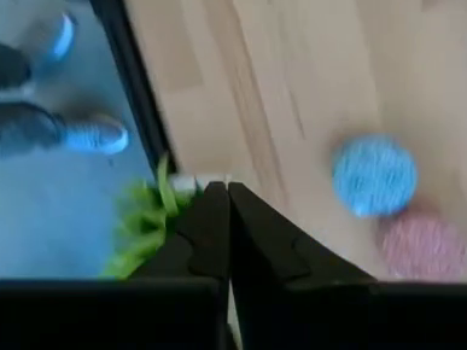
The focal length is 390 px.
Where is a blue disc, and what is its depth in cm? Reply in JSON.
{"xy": [375, 169], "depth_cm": 30.1}
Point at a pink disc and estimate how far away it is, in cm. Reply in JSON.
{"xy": [424, 245], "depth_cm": 30.4}
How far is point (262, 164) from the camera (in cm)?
36.4
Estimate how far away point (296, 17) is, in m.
0.328
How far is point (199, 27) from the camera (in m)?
0.350
